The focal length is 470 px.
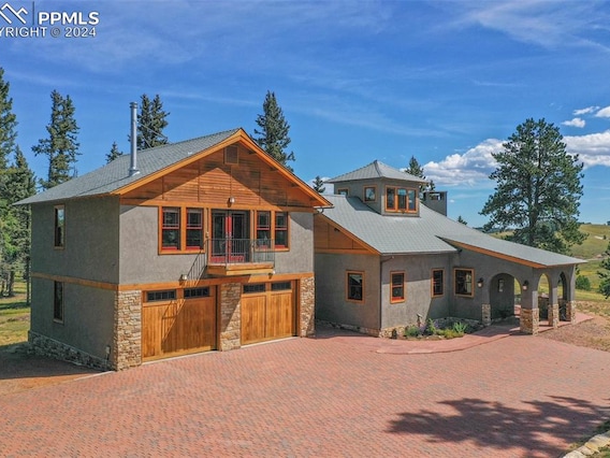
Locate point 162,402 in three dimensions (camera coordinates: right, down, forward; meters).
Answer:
(-3.70, 4.52, 12.35)

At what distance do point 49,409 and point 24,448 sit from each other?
234 centimetres

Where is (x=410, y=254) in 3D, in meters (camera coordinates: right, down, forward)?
(4.67, 1.12, 20.87)

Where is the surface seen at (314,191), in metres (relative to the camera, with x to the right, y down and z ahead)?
(0.38, -1.56, 19.94)

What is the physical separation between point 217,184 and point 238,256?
9.21 feet

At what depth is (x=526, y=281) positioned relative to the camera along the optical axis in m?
20.8

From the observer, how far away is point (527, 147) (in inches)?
1266

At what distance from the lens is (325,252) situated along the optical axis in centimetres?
2260

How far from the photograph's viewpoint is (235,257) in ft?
58.4

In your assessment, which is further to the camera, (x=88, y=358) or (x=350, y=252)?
(x=350, y=252)

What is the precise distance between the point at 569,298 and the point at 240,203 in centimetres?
1694

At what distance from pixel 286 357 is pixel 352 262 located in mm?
6101

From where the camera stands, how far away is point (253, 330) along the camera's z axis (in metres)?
18.8

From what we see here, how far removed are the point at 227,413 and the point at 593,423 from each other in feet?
28.7

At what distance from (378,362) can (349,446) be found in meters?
6.77

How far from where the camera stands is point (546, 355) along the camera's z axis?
17.5 m

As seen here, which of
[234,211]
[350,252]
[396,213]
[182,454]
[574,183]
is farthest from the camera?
[574,183]

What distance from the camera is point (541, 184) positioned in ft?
106

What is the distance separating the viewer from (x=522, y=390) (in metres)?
13.6

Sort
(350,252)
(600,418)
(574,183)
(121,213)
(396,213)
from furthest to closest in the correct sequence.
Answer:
(574,183)
(396,213)
(350,252)
(121,213)
(600,418)

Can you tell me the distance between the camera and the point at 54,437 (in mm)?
10263

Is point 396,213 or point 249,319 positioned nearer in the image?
point 249,319
